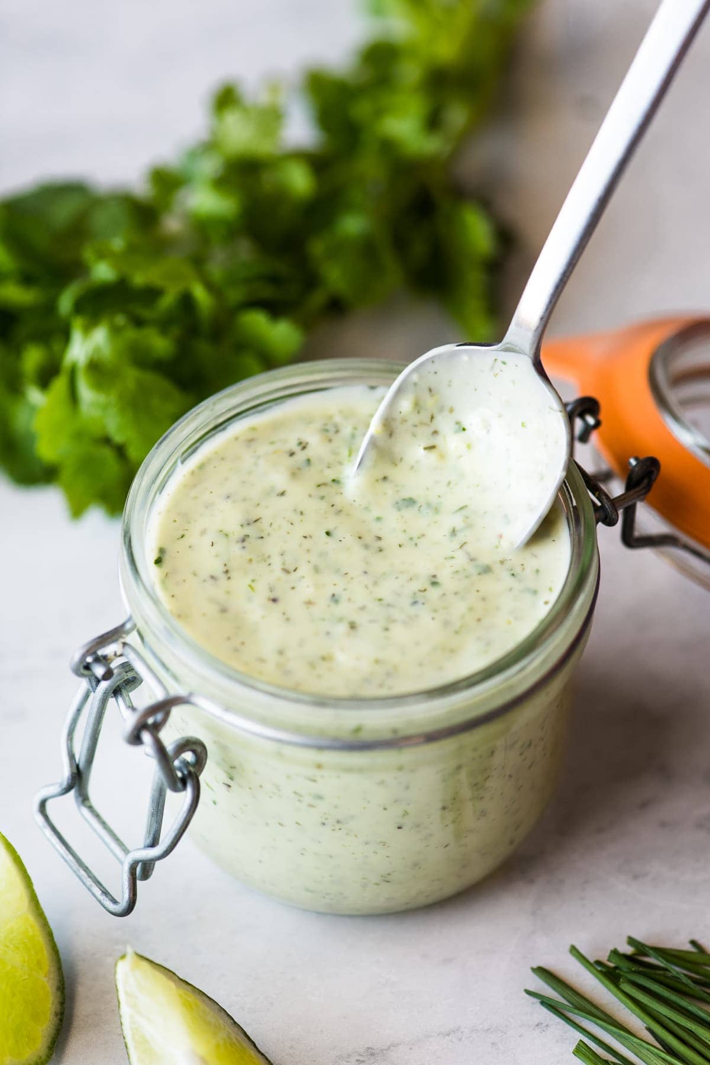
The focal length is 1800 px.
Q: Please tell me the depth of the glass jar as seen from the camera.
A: About 32.9 cm
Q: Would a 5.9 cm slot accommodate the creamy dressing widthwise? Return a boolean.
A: False
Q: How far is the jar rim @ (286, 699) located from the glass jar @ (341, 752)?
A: About 1.4 cm
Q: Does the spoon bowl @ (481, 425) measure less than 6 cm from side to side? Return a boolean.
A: True
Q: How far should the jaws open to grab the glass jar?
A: About 9.1 cm
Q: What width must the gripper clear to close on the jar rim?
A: About 9.2 cm
